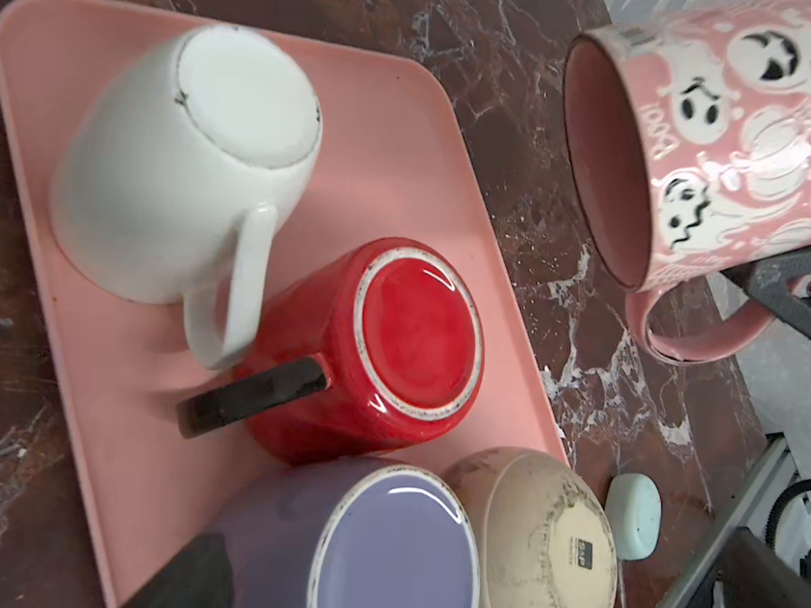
Tool tip moves 20 cm along its heading. Still short of the pink tray located at (396, 170) afterwards? Yes or no?
=> yes
Could you work out how far sideways the hand must move to line up with the pink tray located at (396, 170)? Measure in centimeters. Roughly is fine.
=> 5 cm to the left
